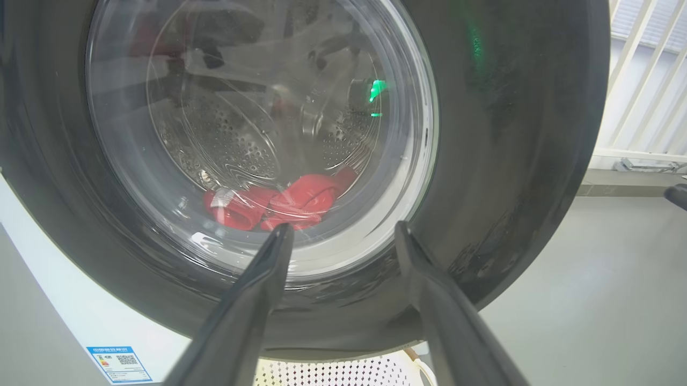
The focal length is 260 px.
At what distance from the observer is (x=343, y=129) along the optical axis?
1.088 ft

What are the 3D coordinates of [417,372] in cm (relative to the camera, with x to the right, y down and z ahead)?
(11.1, 28.4, 38.8)

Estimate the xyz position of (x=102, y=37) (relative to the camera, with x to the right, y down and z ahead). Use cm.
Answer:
(-20.0, -12.4, 20.2)

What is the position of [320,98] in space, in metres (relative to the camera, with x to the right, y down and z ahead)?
(-0.029, -0.108, 0.321)

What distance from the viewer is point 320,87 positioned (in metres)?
0.31

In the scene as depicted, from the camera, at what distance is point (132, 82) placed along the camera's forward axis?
0.24m

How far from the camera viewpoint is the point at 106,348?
0.38 m

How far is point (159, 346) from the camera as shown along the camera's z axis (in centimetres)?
38.6

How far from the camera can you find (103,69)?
21.6 cm

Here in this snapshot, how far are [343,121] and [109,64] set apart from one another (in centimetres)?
23.4

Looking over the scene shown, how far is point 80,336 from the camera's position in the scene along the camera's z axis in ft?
1.18

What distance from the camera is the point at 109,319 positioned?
1.137ft

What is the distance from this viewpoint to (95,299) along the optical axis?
0.33 metres
